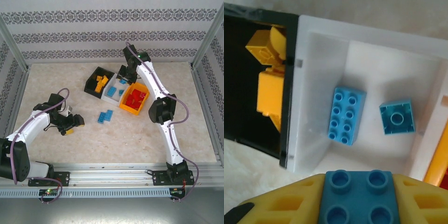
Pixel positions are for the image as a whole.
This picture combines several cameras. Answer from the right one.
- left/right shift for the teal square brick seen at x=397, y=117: right by 4.0 centimetres
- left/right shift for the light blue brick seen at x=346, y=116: left by 1.1 centimetres
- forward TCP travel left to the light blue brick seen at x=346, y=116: 11.6 centimetres
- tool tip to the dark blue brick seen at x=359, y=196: 1.6 centimetres
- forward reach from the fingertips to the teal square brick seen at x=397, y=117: 9.8 centimetres
